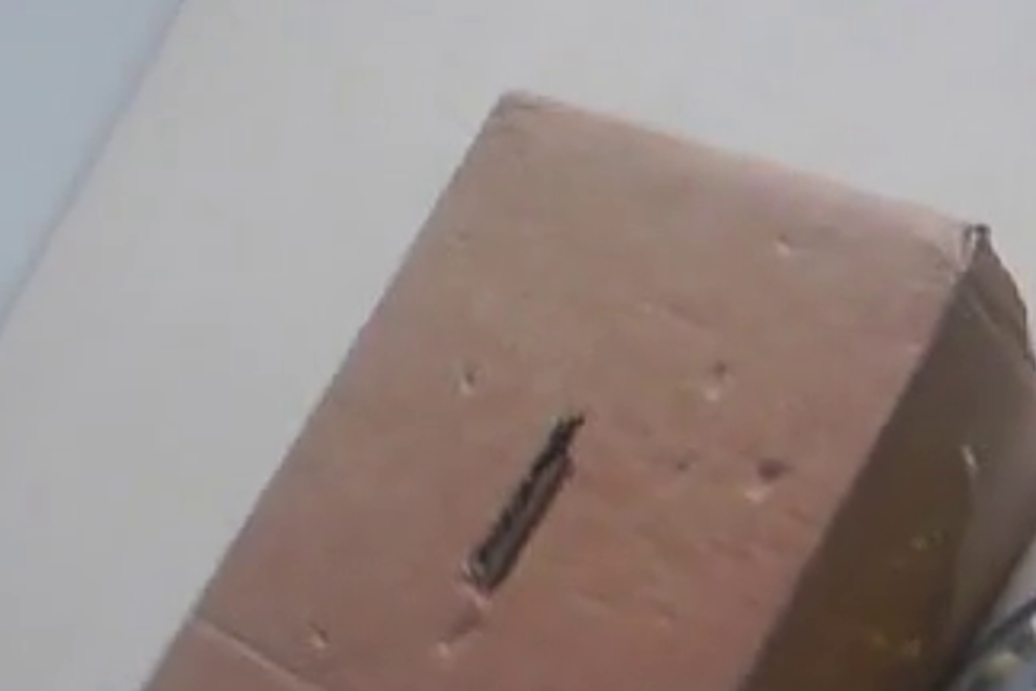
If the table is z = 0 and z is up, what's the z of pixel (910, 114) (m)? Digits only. 0.000
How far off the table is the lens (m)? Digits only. 0.373
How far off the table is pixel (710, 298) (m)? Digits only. 0.105
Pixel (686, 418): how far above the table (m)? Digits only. 0.105
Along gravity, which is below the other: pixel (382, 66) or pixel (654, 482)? pixel (382, 66)
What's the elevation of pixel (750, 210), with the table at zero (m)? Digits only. 0.105
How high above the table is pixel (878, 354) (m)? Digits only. 0.105
